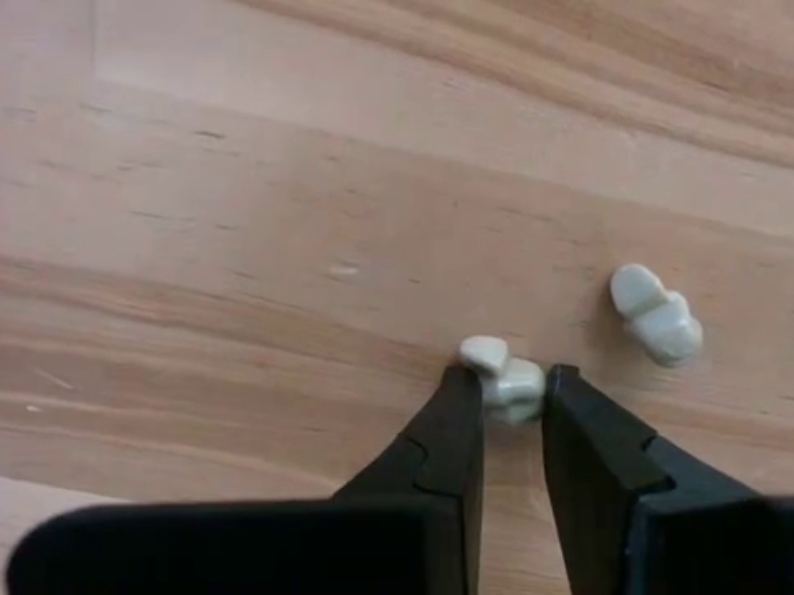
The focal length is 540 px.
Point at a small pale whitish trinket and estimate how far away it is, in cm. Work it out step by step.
Location: (652, 308)
Endpoints: (616, 269), (692, 356)
Size in pixels = √((692 - 616)² + (356 - 269)²) = 116 px
Actual size ≈ 2.1 cm
Depth = focal length × actual size / size in pixels = 540 × 2.1 / 116 = 9.8 cm
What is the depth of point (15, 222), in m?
0.097
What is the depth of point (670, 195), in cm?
9.4
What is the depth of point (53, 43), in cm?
8.7
